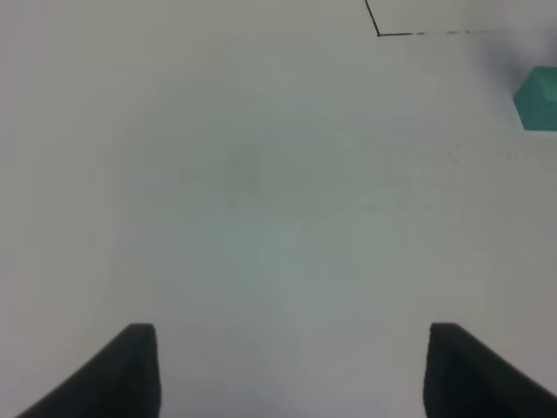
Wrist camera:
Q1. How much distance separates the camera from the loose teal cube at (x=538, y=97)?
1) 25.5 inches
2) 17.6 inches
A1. 2

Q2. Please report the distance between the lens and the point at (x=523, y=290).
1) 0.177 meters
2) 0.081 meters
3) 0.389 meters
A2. 3

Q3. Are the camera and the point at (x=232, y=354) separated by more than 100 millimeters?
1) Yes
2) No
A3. 1

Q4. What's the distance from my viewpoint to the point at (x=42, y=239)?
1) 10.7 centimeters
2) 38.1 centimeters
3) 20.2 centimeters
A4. 2

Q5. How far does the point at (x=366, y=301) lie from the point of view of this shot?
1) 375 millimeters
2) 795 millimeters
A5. 1

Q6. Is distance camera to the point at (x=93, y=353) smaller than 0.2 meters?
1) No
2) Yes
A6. 1

